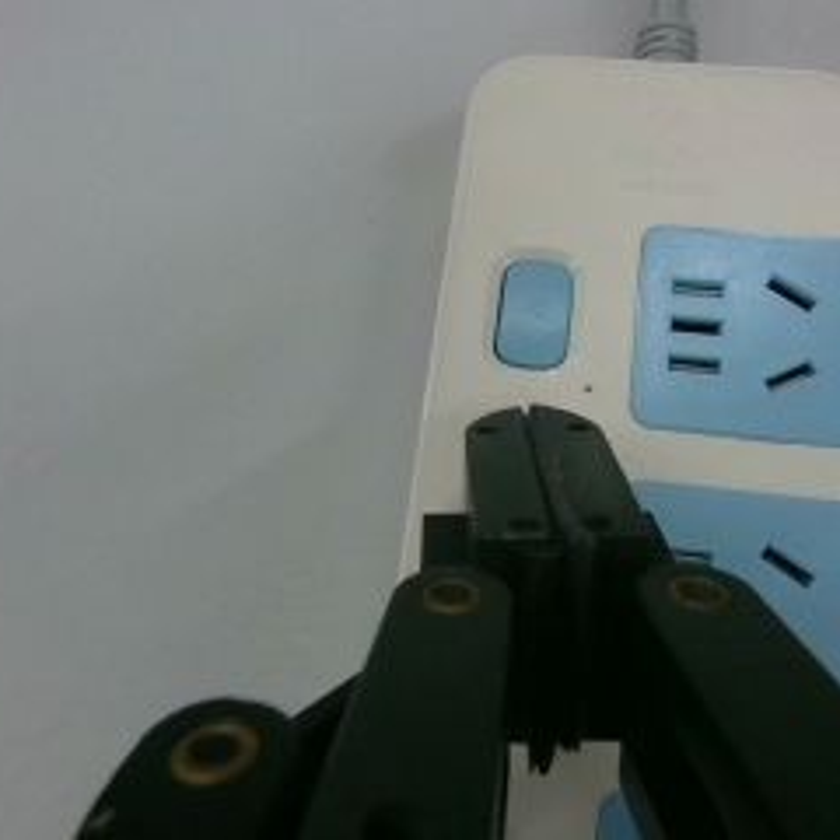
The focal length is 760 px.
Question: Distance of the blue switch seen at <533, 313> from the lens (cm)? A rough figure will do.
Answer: 12 centimetres.

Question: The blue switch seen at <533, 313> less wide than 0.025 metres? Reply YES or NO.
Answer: YES.

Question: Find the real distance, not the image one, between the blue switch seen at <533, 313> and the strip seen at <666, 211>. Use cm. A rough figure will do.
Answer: 3 centimetres.

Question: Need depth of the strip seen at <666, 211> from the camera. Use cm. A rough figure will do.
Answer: 12 centimetres.

